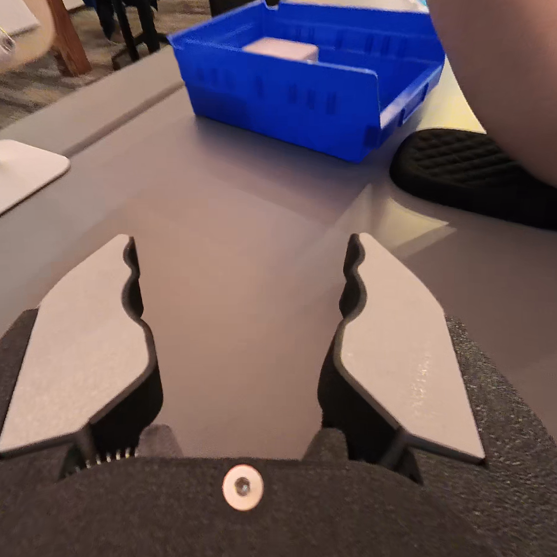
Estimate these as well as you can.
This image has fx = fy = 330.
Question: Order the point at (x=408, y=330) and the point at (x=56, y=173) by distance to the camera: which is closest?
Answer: the point at (x=408, y=330)

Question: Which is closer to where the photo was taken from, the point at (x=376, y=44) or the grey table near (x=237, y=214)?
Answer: the grey table near (x=237, y=214)

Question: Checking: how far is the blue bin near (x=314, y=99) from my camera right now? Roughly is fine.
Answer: approximately 35 centimetres

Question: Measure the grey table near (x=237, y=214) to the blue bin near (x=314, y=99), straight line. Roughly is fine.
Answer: approximately 15 centimetres

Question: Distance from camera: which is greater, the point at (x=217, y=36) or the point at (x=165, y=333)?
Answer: the point at (x=217, y=36)

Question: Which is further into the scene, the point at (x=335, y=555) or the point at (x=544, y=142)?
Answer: the point at (x=544, y=142)

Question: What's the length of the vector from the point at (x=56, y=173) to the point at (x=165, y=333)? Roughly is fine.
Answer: approximately 28 centimetres

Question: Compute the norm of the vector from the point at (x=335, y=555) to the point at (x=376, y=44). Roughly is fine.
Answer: approximately 56 centimetres

